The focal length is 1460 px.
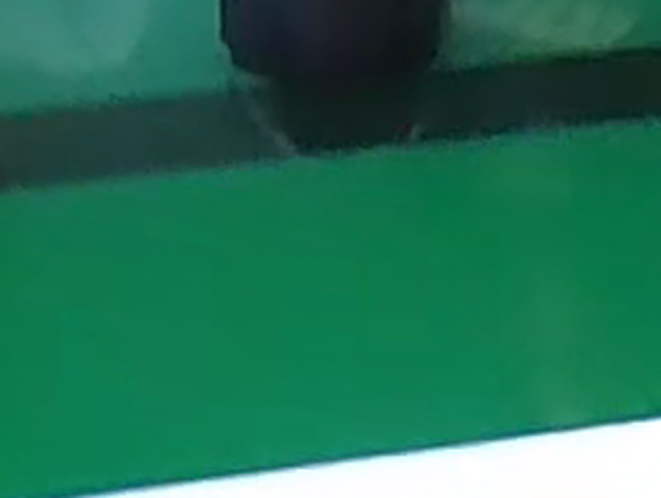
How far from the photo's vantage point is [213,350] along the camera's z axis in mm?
1167

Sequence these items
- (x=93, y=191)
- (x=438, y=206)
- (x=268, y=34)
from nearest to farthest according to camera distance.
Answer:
(x=268, y=34)
(x=93, y=191)
(x=438, y=206)

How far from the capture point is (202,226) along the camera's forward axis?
1144mm

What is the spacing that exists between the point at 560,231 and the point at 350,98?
661mm

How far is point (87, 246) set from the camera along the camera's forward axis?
3.588ft

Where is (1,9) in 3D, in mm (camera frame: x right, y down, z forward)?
(-256, -185, 1168)

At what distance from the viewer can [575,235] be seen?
49.03 inches

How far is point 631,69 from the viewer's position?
119.4 centimetres

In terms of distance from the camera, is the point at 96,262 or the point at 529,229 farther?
the point at 529,229

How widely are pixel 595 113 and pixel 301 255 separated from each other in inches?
10.65

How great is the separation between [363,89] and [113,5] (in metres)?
0.670

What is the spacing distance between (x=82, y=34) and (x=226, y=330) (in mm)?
277

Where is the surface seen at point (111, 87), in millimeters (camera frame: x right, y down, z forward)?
(-185, -136, 1265)

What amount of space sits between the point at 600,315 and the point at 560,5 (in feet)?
1.109

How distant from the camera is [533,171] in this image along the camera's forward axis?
122.5 centimetres

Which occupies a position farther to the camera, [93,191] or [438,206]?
[438,206]

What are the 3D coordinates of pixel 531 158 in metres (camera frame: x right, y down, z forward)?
(0.168, -0.076, 1.220)

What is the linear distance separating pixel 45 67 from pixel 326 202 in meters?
0.258

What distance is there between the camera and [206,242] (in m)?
1.146

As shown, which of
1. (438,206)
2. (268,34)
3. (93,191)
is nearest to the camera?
(268,34)

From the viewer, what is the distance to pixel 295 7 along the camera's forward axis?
0.592 metres

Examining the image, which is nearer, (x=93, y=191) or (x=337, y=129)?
(x=337, y=129)

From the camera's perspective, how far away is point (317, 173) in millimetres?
1179
